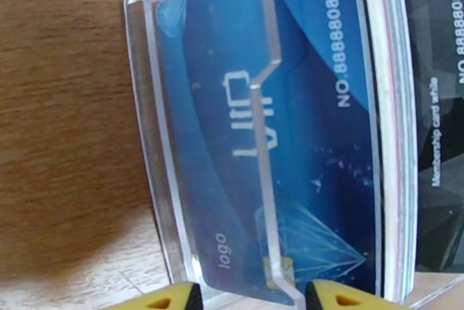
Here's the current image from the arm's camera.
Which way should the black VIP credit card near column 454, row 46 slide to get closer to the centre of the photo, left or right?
Left.

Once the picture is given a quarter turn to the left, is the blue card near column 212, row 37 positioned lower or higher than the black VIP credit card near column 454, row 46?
Lower.

